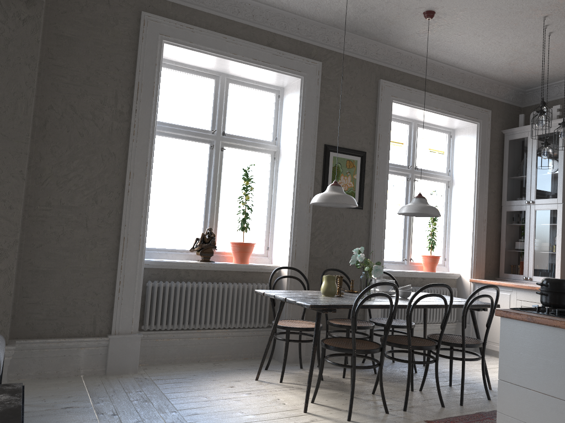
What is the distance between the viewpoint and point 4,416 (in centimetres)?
212

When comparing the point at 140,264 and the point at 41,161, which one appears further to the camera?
the point at 140,264

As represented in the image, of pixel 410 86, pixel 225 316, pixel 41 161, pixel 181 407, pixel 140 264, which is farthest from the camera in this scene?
pixel 410 86

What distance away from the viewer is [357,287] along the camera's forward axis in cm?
510

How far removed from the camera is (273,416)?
3.17 m

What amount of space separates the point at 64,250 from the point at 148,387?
1226 millimetres

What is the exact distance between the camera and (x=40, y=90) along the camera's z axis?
3.71 metres

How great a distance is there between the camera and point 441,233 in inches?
248

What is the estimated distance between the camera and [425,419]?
331 cm

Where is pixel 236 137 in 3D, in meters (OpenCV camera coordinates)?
(-0.67, -0.75, 4.91)

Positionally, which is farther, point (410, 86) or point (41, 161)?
point (410, 86)

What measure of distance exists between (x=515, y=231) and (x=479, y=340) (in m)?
2.44

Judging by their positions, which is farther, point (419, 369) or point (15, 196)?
point (419, 369)

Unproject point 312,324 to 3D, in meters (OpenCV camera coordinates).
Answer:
(0.08, 0.98, 4.24)

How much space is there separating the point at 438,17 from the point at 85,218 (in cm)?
355

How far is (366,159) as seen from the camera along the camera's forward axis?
205 inches

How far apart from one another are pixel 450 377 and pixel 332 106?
2799 millimetres

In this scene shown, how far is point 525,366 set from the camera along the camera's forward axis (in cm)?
240

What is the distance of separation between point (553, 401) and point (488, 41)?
3.80 metres

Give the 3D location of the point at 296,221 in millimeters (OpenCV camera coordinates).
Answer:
(-68, 94, 4737)

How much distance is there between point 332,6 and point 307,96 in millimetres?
851

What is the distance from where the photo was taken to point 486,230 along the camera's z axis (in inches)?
238

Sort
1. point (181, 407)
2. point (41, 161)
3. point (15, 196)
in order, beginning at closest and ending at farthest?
point (181, 407) → point (15, 196) → point (41, 161)
